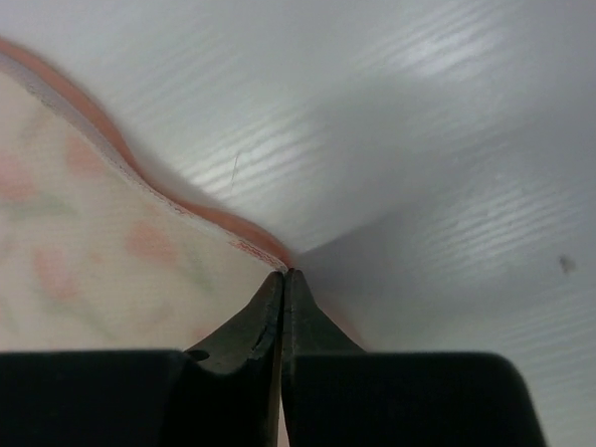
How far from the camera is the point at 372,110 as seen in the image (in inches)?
5.16

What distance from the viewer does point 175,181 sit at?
15.2 centimetres

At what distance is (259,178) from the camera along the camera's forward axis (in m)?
0.14

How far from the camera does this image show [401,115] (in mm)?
130

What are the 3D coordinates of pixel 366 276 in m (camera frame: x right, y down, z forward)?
(0.025, 0.020, 0.146)

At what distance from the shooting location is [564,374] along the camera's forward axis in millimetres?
140

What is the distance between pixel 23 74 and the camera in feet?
0.49

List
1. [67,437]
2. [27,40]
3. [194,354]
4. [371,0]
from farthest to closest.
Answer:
[27,40] → [371,0] → [194,354] → [67,437]

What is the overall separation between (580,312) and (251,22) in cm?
14.8

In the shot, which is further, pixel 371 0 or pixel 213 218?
pixel 213 218

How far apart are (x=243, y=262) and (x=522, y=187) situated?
0.327 ft

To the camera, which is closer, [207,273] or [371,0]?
[371,0]

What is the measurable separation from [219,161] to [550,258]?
119 mm

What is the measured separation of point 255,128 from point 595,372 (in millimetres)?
148

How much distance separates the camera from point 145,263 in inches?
6.29

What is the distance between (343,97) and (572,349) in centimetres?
11.8

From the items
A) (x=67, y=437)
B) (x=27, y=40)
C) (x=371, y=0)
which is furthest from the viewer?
(x=27, y=40)

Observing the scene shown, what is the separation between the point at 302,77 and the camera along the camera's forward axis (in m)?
0.13

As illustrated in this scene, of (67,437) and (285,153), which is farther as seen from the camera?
(285,153)

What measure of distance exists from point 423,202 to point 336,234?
1.28 inches

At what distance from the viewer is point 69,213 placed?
160 millimetres

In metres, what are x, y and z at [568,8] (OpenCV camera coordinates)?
(0.077, -0.062, 0.113)

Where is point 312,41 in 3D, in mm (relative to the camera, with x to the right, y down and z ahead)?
(5, -59, 130)
